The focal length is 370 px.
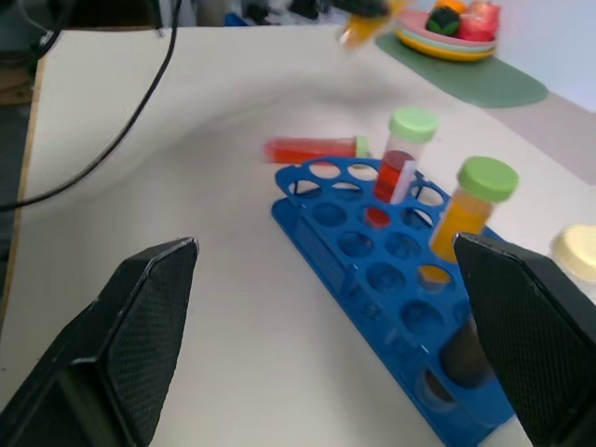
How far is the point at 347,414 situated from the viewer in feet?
0.744

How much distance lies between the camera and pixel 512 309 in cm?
7.3

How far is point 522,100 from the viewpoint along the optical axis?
22.97 inches

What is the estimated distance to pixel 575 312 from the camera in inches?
2.40

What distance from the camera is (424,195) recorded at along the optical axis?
0.359 m

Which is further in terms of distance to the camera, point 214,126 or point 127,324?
point 214,126

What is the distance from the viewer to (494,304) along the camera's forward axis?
0.080 m

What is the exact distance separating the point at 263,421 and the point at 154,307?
18.0 centimetres

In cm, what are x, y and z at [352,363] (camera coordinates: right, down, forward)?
(4.3, 9.7, 25.1)

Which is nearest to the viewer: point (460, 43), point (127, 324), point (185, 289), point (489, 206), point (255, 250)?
point (127, 324)

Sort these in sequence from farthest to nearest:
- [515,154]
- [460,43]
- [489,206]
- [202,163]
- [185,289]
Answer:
1. [460,43]
2. [515,154]
3. [202,163]
4. [489,206]
5. [185,289]

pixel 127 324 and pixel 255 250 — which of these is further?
pixel 255 250

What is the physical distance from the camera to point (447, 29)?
65.0 cm

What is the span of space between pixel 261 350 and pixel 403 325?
0.097 m

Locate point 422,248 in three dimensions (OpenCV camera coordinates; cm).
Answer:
(9.9, 1.9, 27.4)

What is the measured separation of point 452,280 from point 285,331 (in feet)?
0.406

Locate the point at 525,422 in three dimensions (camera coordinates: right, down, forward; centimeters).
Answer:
(4.5, 3.8, 7.0)

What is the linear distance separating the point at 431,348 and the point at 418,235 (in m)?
0.096

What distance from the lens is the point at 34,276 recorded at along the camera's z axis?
0.278m

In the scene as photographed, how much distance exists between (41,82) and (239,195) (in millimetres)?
351

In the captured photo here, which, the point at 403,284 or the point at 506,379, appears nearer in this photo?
the point at 506,379

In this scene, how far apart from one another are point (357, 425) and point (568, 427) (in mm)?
186

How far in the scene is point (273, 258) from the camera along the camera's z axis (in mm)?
311
